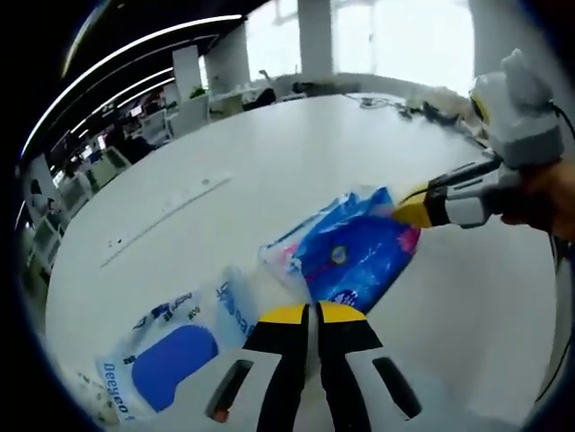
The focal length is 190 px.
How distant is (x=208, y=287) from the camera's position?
0.483 ft

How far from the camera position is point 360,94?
1.032 m

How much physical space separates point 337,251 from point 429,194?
9.3 centimetres

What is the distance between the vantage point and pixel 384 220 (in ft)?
0.586

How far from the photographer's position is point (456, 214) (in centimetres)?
11.1

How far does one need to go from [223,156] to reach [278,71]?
3.262 metres

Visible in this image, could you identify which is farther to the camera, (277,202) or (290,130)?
(290,130)

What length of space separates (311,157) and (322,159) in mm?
22

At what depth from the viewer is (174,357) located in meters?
0.095

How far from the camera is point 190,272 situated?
0.170 m

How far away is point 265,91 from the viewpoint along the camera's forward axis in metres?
1.845

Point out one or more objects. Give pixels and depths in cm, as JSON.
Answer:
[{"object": "white wet-wipe pack", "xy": [166, 346], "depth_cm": 10.1}, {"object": "blue tissue pack", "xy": [355, 256], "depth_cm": 15.8}, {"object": "long faint strip", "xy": [165, 217], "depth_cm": 24.2}, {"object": "white tabletop", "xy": [269, 171], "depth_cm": 30.2}]

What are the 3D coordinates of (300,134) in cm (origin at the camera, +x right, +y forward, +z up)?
(-1.5, 42.6, 21.0)

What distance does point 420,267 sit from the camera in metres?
0.158

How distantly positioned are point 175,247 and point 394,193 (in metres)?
0.297

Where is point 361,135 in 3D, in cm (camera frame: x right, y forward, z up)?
(13.1, 41.0, 20.6)

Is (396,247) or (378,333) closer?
(378,333)

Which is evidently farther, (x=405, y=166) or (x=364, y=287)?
(x=405, y=166)
